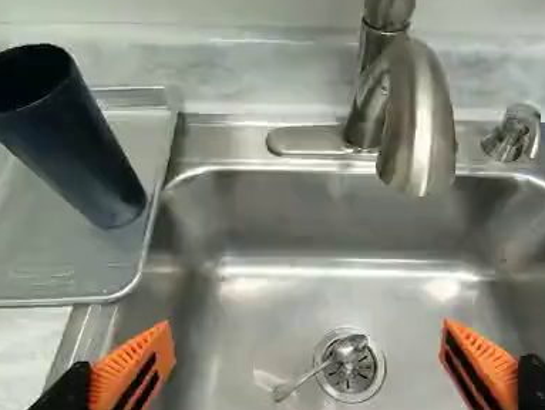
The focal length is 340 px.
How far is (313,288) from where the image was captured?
0.53 m

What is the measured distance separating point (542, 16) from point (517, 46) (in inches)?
1.65

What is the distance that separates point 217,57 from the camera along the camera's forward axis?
0.48 m

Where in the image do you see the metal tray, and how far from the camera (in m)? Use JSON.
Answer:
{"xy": [20, 274], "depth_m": 0.367}

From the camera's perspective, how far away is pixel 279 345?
0.49 metres

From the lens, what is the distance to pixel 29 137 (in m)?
0.28

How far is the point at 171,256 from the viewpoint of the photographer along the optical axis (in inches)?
17.57

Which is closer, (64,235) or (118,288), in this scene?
(118,288)

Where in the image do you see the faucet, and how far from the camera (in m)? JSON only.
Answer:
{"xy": [413, 124], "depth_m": 0.204}

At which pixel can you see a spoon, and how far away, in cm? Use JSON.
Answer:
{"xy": [326, 366], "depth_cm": 46.8}

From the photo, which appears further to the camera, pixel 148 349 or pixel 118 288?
pixel 118 288

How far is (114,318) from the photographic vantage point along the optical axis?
347 millimetres

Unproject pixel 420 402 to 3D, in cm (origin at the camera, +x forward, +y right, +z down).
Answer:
(42.9, 20.9, 27.8)

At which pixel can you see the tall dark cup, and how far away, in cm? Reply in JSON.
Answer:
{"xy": [64, 141], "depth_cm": 29.5}

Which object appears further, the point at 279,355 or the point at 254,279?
the point at 254,279

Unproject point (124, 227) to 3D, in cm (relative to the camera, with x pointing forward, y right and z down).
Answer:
(39.7, -16.5, 2.7)

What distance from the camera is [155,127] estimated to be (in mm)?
500

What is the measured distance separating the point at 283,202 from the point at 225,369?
257mm

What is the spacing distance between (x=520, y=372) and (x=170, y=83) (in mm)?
521

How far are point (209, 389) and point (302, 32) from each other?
49.9 cm

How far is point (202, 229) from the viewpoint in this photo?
517 millimetres
